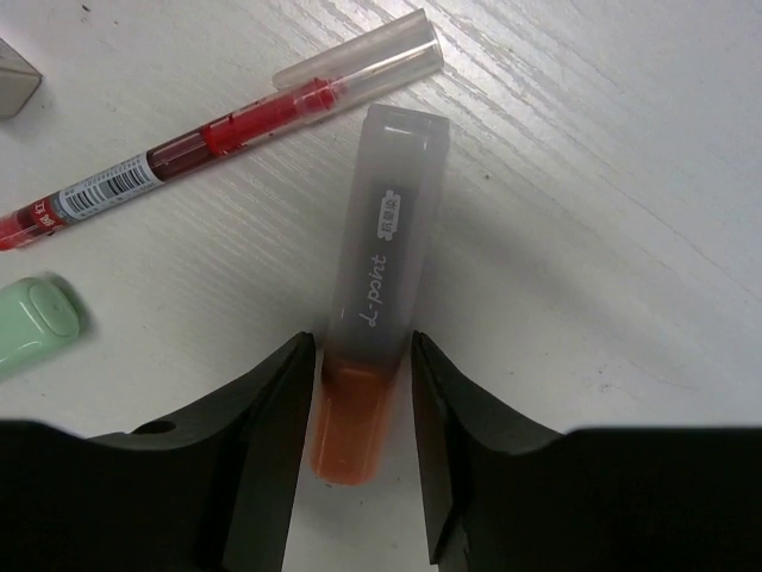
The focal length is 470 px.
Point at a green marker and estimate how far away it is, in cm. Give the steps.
Position in the image: (36, 319)
Opposite edges: (12, 284), (44, 357)
Size in pixels = sqrt((44 - 12)^2 + (357 - 284)^2) = 80 px
Actual size ≈ 2.4 cm
Depth = focal length * actual size / size in pixels = 470 * 2.4 / 80 = 14.1 cm
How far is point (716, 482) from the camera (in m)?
0.03
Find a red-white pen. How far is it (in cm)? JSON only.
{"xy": [226, 131], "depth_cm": 12.6}
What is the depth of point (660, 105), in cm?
12.4
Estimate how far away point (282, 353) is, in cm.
12.4
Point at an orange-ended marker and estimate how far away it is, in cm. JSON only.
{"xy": [375, 274], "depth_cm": 13.2}
